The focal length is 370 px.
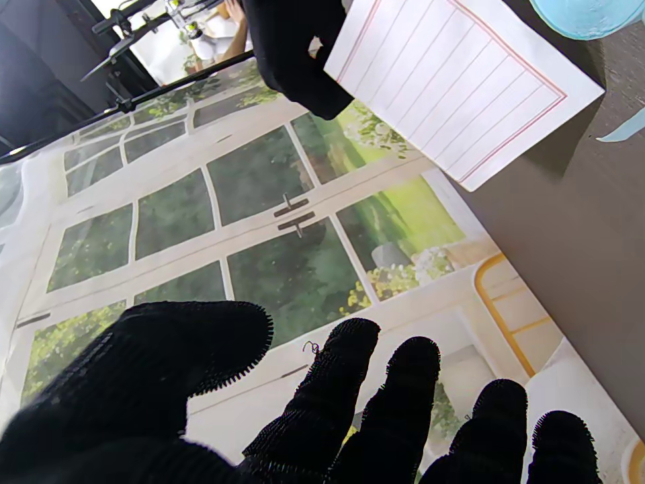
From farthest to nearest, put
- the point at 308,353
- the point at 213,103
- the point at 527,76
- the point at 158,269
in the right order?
the point at 213,103 > the point at 158,269 > the point at 308,353 > the point at 527,76

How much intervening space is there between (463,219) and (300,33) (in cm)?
38.5

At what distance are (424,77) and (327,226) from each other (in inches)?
14.16

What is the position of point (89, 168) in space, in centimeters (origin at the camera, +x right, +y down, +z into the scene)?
(-57.5, -18.1, 97.1)

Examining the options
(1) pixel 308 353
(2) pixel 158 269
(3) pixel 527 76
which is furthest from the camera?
(2) pixel 158 269

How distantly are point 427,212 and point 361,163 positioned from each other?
0.579 feet

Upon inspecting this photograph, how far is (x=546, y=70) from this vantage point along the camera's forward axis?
0.262m

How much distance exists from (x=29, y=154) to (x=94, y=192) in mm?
349

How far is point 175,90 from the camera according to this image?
107.9 cm

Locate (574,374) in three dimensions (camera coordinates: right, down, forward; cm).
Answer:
(32.4, 17.0, 43.7)

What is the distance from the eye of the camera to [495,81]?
0.286 meters

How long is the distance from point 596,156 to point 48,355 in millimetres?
847

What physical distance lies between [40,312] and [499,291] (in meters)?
0.832

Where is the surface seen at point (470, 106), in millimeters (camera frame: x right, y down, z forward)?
(127, -115, 307)

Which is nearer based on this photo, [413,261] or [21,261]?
[413,261]

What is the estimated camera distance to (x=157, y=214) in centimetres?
80.2

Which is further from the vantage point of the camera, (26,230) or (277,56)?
(26,230)

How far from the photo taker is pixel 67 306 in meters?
0.732

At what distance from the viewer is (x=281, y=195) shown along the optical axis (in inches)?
28.39

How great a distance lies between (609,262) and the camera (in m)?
0.306

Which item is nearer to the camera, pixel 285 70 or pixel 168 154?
pixel 285 70

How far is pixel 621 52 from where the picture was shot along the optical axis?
21.0 centimetres

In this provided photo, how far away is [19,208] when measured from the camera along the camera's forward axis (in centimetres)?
95.6
